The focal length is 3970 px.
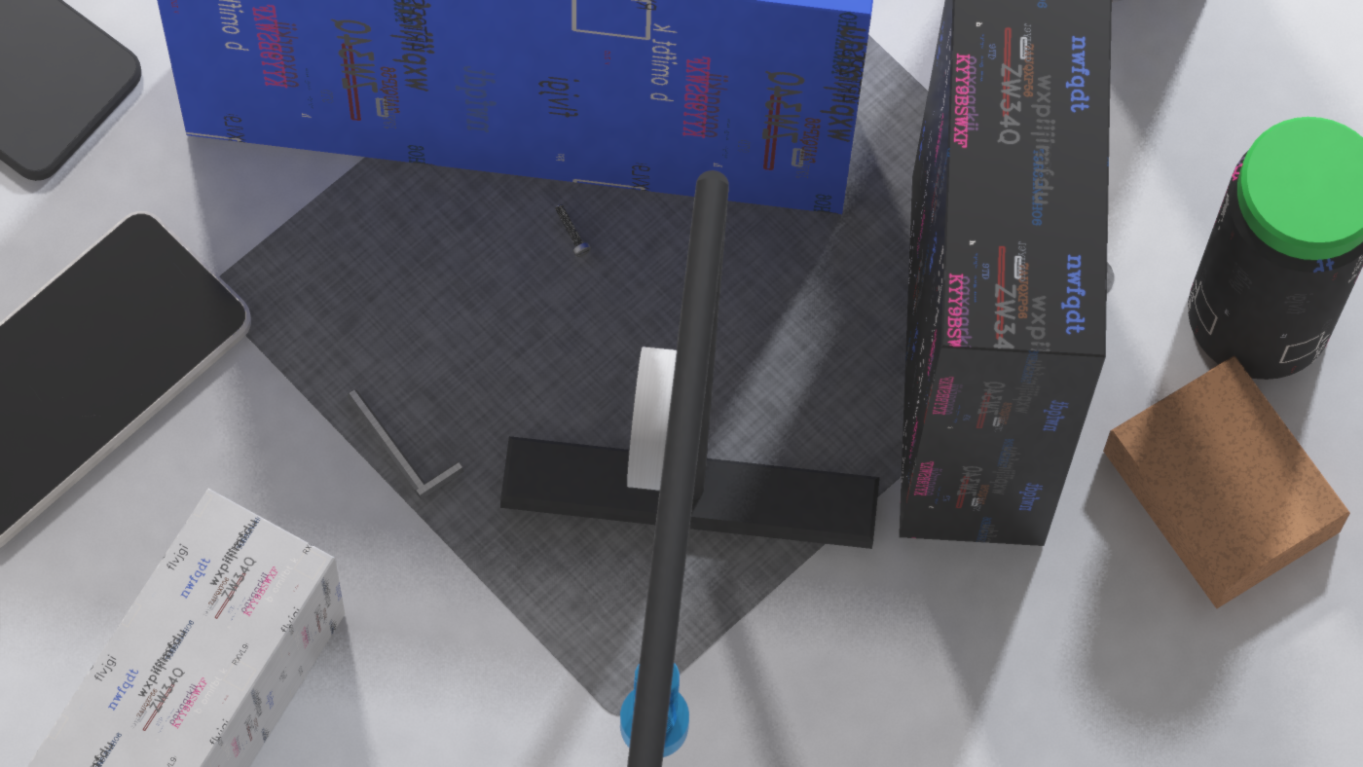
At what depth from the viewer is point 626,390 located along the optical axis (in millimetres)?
1726

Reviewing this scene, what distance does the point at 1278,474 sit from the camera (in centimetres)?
169.1

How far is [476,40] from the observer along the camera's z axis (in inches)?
64.62

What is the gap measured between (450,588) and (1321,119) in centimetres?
41.5

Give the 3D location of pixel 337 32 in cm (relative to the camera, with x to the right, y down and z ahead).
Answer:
(-14.3, -14.6, 165.0)

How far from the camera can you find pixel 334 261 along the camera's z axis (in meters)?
1.745

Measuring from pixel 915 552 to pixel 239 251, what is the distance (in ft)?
1.066

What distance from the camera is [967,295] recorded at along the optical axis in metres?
1.509

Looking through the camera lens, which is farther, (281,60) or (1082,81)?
(281,60)

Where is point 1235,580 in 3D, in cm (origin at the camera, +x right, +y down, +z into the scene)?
(23.3, 8.3, 167.3)

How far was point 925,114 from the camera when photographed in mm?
1694

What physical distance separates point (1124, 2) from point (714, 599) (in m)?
0.342

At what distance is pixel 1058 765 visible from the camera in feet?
5.474

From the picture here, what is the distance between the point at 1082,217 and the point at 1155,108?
27.3cm

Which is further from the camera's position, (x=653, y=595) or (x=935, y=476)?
(x=935, y=476)

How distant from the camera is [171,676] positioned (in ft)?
5.237

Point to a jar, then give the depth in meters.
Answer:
(1282, 249), 1.611 meters
